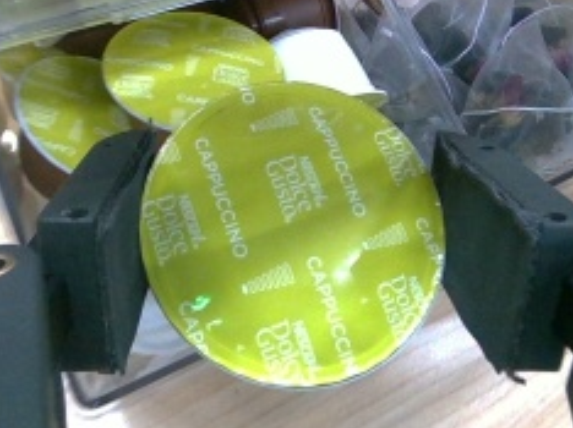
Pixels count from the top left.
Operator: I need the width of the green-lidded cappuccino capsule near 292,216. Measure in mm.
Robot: approx. 48 millimetres
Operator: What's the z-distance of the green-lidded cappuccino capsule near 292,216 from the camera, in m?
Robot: approx. 0.082 metres
